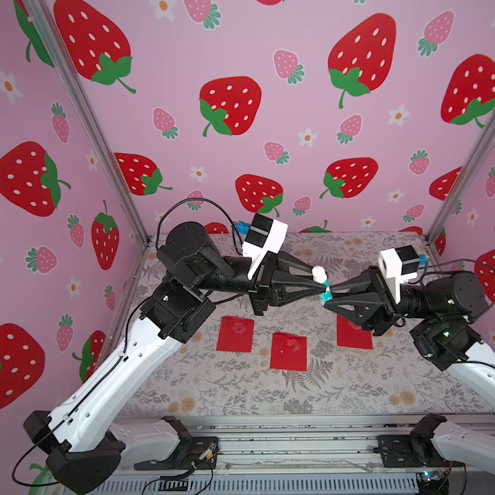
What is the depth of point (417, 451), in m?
0.670
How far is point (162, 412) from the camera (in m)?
0.823
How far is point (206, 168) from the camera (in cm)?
103.5
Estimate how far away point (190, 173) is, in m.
1.051
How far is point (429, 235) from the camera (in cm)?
125.7
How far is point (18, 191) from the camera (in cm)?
65.8
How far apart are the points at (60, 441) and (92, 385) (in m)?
0.070
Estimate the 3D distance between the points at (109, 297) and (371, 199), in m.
1.002
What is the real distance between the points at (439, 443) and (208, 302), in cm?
56.8
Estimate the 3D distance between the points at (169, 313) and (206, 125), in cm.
71.3
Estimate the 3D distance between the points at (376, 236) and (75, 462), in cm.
117.0
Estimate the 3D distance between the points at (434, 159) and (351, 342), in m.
0.671
